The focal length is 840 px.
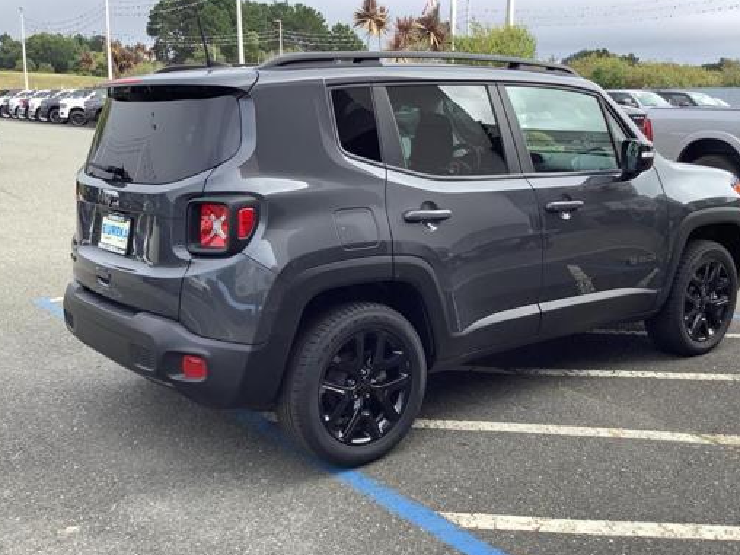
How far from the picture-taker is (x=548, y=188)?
4.28 metres

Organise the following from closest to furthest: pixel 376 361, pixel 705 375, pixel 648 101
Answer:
1. pixel 376 361
2. pixel 705 375
3. pixel 648 101

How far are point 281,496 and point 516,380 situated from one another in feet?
6.24

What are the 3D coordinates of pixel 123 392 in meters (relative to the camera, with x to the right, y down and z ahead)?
(-1.37, 0.64, 4.63)

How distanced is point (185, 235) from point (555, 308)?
1992 mm

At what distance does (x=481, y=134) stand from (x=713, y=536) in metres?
2.07

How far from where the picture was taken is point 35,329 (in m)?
5.83

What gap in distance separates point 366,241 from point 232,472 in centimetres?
118

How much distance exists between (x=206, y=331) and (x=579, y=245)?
2.09 metres

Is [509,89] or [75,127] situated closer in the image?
[509,89]

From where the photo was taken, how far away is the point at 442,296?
3.82m

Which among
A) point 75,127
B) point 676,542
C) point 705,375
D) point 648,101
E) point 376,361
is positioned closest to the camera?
point 676,542

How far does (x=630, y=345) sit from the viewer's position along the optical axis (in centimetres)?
560

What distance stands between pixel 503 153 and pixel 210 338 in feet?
5.79

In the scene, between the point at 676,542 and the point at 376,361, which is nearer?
the point at 676,542

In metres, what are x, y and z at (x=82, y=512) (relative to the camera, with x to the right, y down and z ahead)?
(-1.14, 0.93, 3.30)

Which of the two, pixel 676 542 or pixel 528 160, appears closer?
pixel 676 542

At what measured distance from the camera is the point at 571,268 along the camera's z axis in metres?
4.39

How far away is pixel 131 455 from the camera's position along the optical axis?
384 cm

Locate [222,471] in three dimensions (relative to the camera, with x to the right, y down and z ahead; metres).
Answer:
(-0.65, 0.86, 3.69)

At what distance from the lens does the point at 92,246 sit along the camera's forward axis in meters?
3.94

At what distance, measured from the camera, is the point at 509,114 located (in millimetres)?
4238

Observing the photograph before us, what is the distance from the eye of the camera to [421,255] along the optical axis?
3.72 metres
